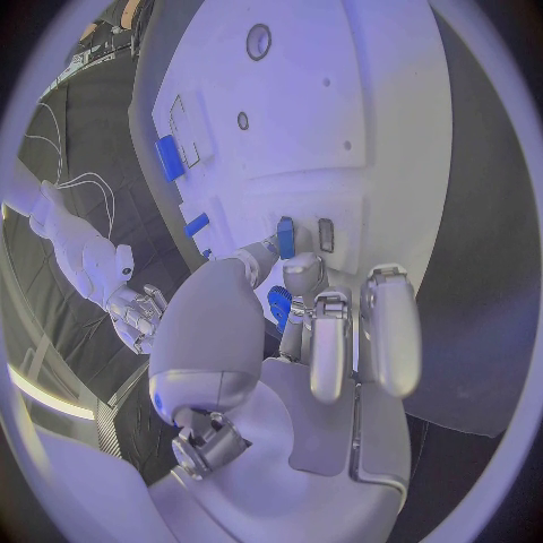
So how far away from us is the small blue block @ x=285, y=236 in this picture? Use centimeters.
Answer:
The depth of the small blue block @ x=285, y=236 is 11.6 cm.
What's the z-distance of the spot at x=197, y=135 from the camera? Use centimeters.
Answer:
From where the picture was taken, the spot at x=197, y=135 is about 12.6 cm away.
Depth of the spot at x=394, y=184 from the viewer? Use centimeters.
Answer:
The camera is separated from the spot at x=394, y=184 by 6.7 cm.
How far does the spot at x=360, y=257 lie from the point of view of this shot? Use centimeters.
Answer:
From where the picture was taken, the spot at x=360, y=257 is about 10.7 cm away.
